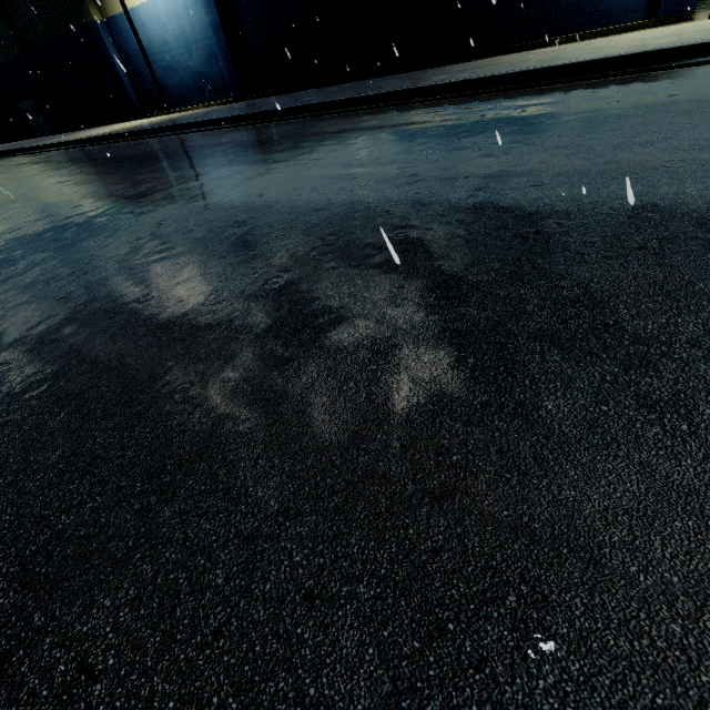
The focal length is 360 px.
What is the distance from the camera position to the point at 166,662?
3.31ft

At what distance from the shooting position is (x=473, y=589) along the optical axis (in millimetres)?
1016

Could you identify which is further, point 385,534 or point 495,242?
point 495,242

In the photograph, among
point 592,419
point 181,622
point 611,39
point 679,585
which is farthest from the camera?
point 611,39

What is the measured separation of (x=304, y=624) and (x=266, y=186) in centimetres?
510

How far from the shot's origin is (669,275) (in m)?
1.94

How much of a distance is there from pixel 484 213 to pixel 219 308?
7.47ft

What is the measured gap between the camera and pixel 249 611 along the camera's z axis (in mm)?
1068

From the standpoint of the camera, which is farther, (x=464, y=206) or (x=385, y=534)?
(x=464, y=206)

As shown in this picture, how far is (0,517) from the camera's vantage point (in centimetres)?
148

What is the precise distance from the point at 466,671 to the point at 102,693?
0.99m

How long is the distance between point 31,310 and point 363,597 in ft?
12.0

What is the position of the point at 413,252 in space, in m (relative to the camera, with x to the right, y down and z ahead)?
(0.44, -0.77, 2.67)

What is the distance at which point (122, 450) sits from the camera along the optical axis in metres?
1.65

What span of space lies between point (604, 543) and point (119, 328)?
2949mm

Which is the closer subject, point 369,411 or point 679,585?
point 679,585

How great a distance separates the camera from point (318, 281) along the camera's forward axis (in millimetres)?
2580

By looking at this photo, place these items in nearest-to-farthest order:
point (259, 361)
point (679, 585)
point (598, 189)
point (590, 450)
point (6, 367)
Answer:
1. point (679, 585)
2. point (590, 450)
3. point (259, 361)
4. point (6, 367)
5. point (598, 189)

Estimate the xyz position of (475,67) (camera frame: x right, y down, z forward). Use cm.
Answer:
(348, -832, 1026)

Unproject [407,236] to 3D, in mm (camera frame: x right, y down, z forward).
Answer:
(430, -965, 2898)

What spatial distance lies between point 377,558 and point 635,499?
834mm

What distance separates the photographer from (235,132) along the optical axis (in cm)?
1040

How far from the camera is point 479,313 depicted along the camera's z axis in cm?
197
